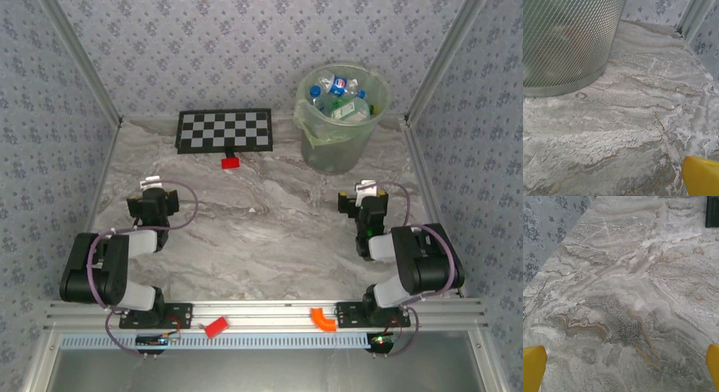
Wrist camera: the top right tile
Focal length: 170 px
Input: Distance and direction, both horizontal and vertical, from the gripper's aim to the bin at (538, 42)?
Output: left 56mm, up 56mm
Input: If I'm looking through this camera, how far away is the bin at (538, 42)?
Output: 153mm
